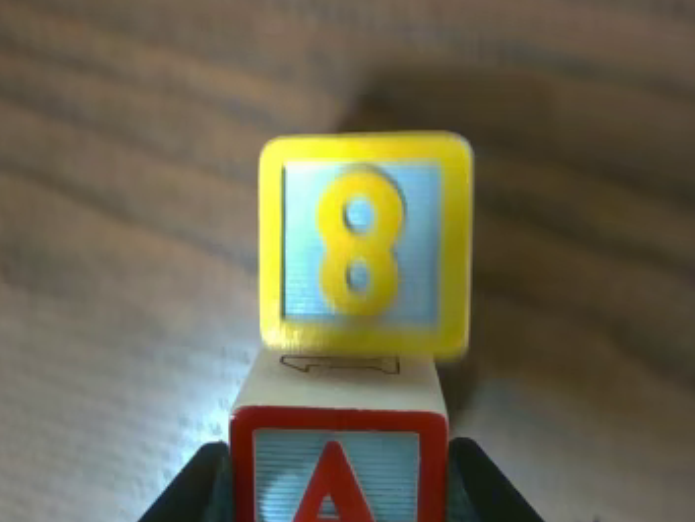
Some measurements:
Operator: Tell me the width of the block at (363, 192) in the real world. I need it in inches. Round it.
Robot: roughly 1 inch
